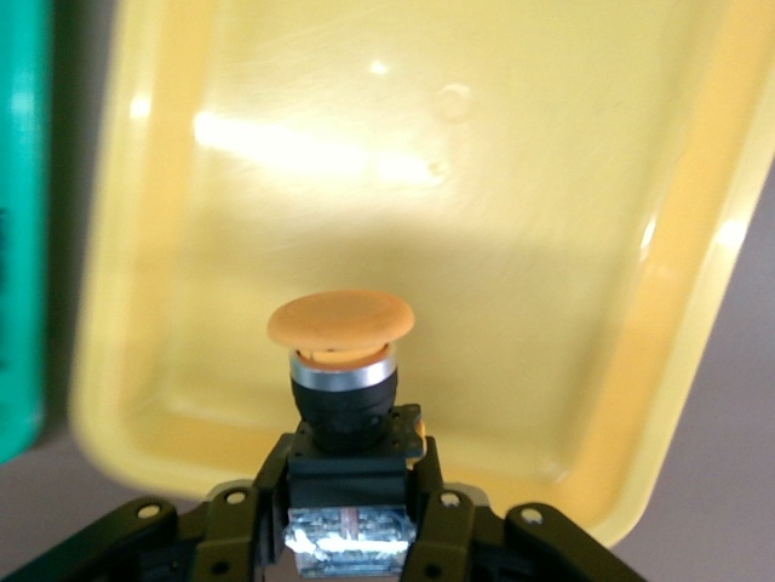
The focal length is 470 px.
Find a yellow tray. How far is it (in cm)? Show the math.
Pixel: (539, 170)
Endpoints: (95, 204), (727, 277)
Size in pixels = √((727 − 95)² + (277 − 204)²) = 636 px
Physical size ≈ 26.6 cm
Distance from the camera = focal length × physical size / size in pixels = 470 × 26.6 / 636 = 19.7 cm
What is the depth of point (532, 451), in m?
0.242
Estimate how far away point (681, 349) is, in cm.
21.0
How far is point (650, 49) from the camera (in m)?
0.207
